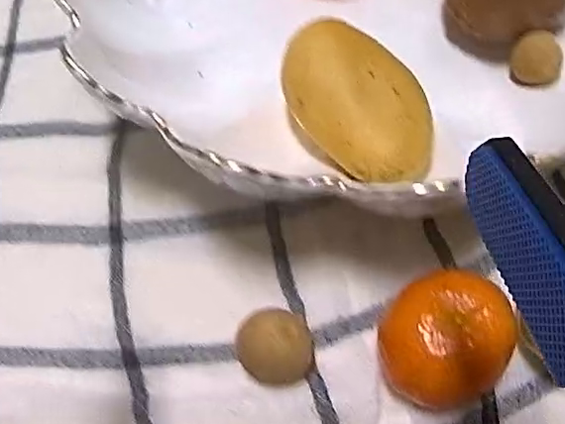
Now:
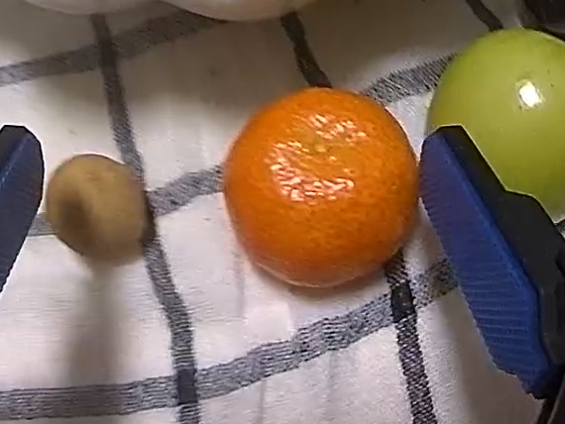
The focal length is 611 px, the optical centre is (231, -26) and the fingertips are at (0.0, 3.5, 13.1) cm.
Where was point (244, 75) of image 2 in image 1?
[383, 242]
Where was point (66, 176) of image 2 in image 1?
[260, 328]
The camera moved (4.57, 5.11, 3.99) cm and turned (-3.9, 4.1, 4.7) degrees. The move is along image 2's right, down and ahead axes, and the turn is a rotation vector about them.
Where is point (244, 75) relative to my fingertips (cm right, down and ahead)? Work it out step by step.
Same point in image 1: (383, 242)
Lens distortion: too large to triangulate
Estimated depth ≈ 18.1 cm
Right of the camera = (x − centre x) × depth / focal length = (244 − 231) × 18.1 / 611 = 0.4 cm
Down from the camera = (y − centre y) × depth / focal length = (75 − (-26)) × 18.1 / 611 = 3.0 cm
From the fingertips = (right, down, depth) − fingertips = (0.4, 3.0, 18.1) − (0.0, 3.5, 13.1) = (0.4, -0.5, 5.0) cm
Would closing now pinch that exact spot? no
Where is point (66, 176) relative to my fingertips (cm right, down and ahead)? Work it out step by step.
Same point in image 1: (260, 328)
Lens distortion: too large to triangulate
Estimated depth ≈ 13.9 cm
Right of the camera ≈ -4.0 cm
Down from the camera ≈ 4.9 cm
From the fingertips = (right, down, depth) − fingertips = (-4.0, 4.9, 13.9) − (0.0, 3.5, 13.1) = (-4.0, 1.4, 0.8) cm
Would closing now pinch that exact spot? maybe
